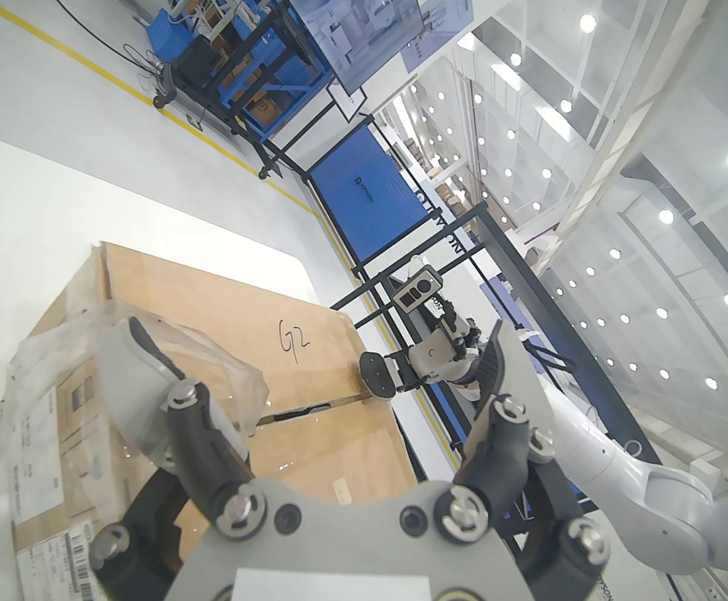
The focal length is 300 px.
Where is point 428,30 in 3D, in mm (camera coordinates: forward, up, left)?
(2909, 2689, -642)

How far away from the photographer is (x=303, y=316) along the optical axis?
31.5cm

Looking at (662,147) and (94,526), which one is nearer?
(94,526)

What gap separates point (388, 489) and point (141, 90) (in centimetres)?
258.2

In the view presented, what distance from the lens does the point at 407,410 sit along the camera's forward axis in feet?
8.382

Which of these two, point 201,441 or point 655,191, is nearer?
point 201,441

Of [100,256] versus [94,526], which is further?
[100,256]

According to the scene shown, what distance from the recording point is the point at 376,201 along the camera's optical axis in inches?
136.09

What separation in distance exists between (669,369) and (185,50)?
713.9cm

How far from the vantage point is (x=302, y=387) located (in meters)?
0.248

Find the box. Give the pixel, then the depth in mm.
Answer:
[222, 327], 205 mm

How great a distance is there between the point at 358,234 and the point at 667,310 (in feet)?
15.523

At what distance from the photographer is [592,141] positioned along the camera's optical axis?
13.112ft

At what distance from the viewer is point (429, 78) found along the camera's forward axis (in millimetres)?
4478

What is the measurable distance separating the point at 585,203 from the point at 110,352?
18.979 ft

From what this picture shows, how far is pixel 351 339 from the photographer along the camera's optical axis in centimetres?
39.4

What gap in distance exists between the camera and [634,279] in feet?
15.664

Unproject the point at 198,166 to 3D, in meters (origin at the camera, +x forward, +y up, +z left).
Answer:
(1.872, 0.872, 1.076)
